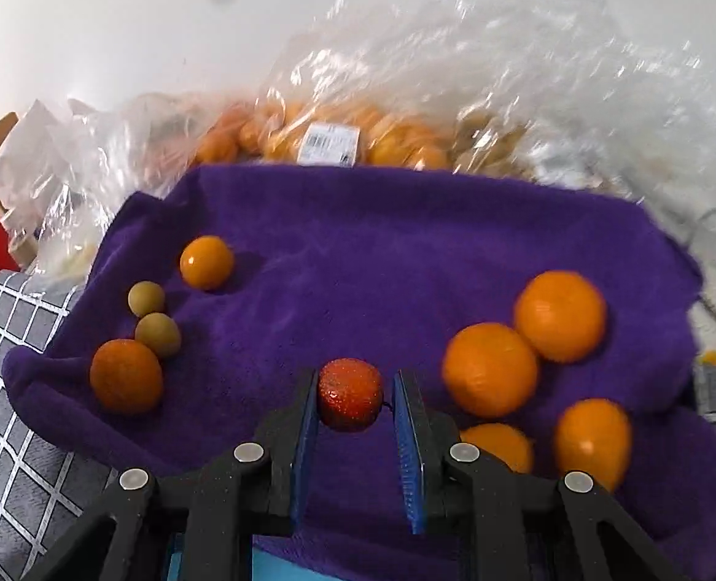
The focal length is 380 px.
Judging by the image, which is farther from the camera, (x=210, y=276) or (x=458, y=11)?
(x=458, y=11)

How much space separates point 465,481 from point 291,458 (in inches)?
1.50

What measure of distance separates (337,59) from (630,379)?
0.310 meters

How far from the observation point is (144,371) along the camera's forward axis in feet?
0.523

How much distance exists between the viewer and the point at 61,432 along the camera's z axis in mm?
141

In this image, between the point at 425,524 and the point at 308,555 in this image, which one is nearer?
the point at 425,524

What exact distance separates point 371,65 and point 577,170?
7.29 inches

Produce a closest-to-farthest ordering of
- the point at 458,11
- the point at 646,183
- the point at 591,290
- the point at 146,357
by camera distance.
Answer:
the point at 591,290 → the point at 146,357 → the point at 646,183 → the point at 458,11

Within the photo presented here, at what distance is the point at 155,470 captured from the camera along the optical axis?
0.120 metres

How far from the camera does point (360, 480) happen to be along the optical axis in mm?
140

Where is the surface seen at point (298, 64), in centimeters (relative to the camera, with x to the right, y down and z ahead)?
(-5.2, -19.7, 28.5)

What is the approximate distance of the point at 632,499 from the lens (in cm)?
10.5

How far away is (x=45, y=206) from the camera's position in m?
0.408

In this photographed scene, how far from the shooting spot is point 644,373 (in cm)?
13.0

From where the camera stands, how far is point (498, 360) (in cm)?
13.5

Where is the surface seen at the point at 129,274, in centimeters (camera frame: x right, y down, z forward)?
(-15.0, -1.0, 21.6)

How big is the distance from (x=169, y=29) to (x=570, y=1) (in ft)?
1.430

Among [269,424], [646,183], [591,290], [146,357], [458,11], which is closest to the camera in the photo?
[269,424]

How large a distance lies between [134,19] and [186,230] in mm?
359

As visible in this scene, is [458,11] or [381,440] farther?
[458,11]

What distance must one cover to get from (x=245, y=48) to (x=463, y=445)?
0.426 meters

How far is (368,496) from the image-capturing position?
135 mm

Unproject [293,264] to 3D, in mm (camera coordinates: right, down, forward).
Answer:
(-39, -16, 227)
